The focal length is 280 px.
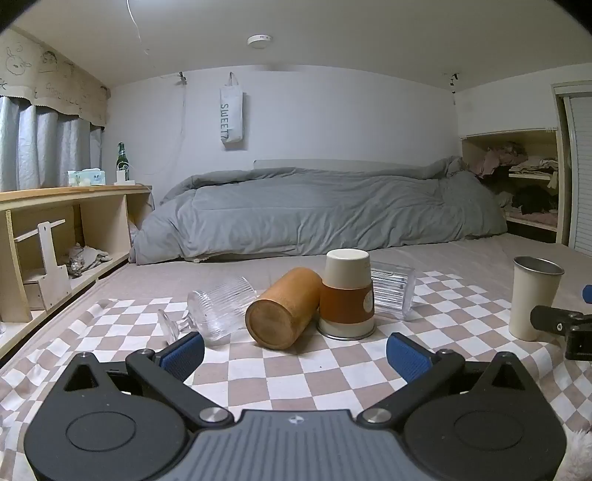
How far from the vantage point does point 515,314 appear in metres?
0.281

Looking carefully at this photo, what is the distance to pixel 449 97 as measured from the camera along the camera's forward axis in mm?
1369

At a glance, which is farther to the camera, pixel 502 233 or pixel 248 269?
pixel 502 233

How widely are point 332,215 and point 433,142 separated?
98.0cm

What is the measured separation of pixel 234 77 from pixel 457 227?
4.429ft

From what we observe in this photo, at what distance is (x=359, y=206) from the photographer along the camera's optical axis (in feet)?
3.828

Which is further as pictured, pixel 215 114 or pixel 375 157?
pixel 375 157

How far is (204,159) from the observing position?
1275mm

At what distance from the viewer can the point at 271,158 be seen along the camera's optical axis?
4.383 ft

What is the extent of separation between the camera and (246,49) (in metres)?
0.986

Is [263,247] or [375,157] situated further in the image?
[375,157]

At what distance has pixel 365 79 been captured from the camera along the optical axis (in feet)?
4.183

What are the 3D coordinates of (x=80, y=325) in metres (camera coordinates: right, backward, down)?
(-0.404, -0.393, 0.105)

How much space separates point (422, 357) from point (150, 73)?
162.4 centimetres

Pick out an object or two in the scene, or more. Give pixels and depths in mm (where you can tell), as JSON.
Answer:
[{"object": "green bottle", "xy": [121, 161], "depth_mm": 1136}, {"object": "checkered cloth", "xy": [296, 374], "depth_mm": 273}, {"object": "brown sleeve", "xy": [347, 294], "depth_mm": 324}, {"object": "wooden cup", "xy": [283, 309], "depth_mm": 298}, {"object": "ribbed stemmed glass", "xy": [218, 311]}, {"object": "grey duvet", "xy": [318, 211], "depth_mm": 1093}]

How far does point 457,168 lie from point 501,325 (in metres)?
1.489

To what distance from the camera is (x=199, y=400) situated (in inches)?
2.71

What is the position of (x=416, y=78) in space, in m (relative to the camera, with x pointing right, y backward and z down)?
(0.727, -1.256, -1.155)
